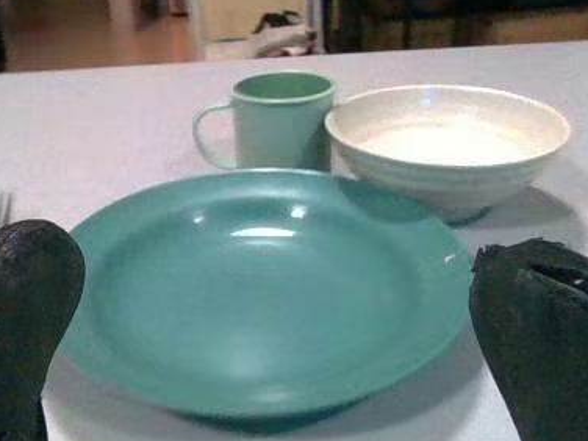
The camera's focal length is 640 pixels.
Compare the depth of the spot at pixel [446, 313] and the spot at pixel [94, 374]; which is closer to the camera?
Going with the spot at pixel [94, 374].

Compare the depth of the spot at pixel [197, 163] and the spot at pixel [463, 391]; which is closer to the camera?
Going with the spot at pixel [463, 391].

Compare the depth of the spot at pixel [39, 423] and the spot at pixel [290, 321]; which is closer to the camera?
Going with the spot at pixel [39, 423].

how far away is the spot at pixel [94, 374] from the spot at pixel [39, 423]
The distance is about 186 mm.

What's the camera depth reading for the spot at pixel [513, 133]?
455 mm, roughly.

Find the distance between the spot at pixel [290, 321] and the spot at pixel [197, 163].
Close to 233 mm.

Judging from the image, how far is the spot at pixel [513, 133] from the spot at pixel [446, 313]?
About 200 mm, straight-line.

